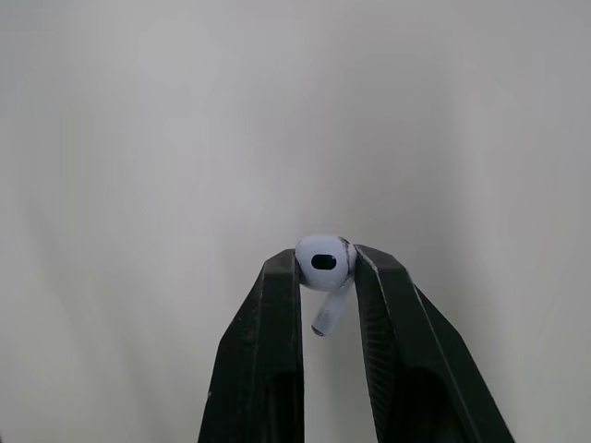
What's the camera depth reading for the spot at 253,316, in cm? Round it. Close to 7 cm.
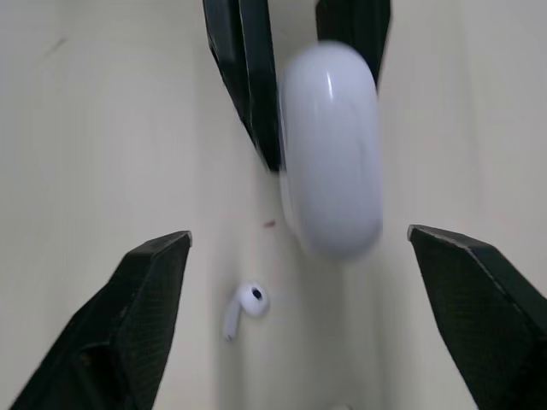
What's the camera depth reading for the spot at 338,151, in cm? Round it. Close to 8 cm.
